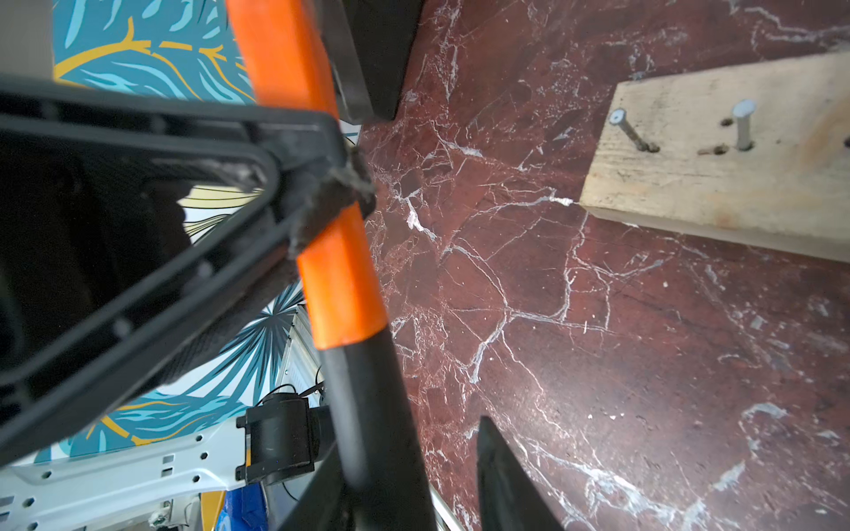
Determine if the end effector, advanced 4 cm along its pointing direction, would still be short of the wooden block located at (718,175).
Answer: yep
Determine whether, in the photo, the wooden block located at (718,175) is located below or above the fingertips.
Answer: In the photo, the wooden block located at (718,175) is above the fingertips.
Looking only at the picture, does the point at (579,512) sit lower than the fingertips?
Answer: Yep.
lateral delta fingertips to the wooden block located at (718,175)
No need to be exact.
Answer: 16 cm to the right or so.
